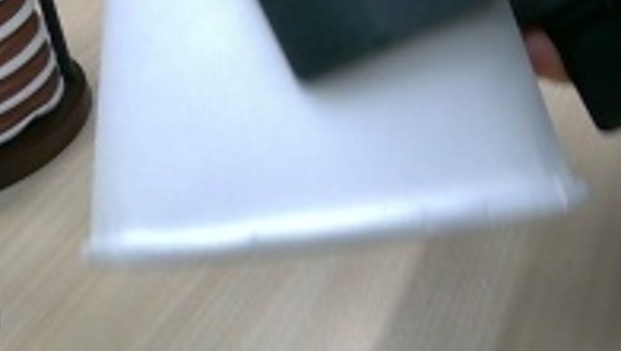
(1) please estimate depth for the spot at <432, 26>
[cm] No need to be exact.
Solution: 7
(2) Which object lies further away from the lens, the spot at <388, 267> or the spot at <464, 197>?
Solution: spot at <388, 267>
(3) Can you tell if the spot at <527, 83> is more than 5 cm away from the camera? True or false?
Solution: true
